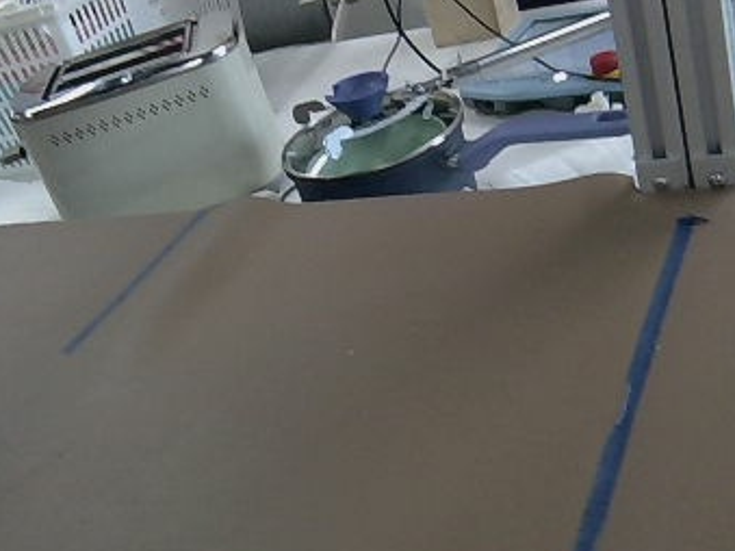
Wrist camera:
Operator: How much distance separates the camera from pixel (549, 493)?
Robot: Looks like 0.451 meters.
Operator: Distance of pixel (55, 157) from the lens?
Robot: About 0.993 meters.
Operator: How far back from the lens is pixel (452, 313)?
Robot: 0.597 meters.
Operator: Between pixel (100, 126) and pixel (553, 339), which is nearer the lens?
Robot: Pixel (553, 339) is in front.
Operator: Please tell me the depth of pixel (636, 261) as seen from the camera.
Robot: The camera is 0.585 meters from pixel (636, 261).
